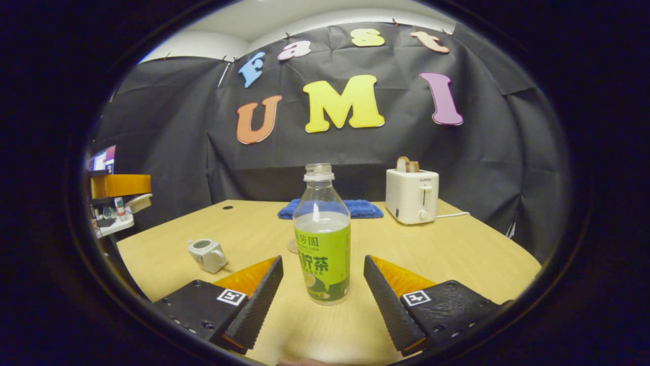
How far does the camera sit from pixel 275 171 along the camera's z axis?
2.581 feet

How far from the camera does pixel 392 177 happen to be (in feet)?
1.63

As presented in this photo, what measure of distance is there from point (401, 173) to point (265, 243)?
43.4 cm

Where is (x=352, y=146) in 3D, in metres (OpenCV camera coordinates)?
(0.108, -0.189, 0.657)

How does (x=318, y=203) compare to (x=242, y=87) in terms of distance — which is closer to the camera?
(x=318, y=203)

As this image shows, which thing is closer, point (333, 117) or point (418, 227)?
point (418, 227)

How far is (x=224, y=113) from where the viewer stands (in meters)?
0.86

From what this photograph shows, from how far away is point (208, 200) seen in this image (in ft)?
3.06

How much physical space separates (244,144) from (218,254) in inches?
31.34

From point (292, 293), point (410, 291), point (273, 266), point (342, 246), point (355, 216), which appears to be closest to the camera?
point (410, 291)

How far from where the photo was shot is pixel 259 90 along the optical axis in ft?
2.62

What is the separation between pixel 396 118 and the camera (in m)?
0.57

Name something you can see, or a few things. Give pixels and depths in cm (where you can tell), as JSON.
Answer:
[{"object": "clear water bottle", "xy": [322, 249]}, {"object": "small white teapot", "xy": [207, 253], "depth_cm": 22.1}, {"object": "white toaster", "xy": [411, 196], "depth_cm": 40.0}, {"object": "folded blue towel", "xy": [362, 208], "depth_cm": 53.8}, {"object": "wooden table", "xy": [456, 253], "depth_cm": 22.9}]

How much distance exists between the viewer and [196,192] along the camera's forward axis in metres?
0.83

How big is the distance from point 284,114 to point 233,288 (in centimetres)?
85.7

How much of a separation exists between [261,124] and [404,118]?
732mm

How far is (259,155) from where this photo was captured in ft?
2.66

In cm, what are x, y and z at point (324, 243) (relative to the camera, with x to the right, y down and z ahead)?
(-0.3, 6.6, 15.8)
